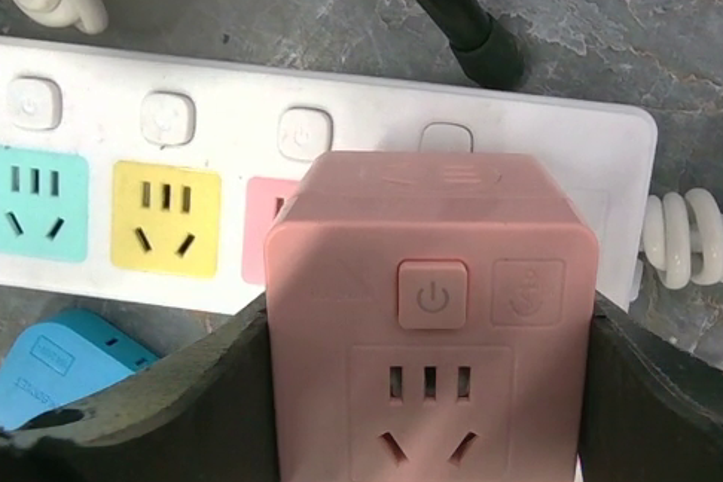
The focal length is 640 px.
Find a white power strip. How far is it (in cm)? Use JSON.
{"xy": [238, 122], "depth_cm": 19.0}
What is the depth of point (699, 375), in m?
0.090
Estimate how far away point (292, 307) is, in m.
0.113
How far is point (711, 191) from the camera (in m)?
0.216
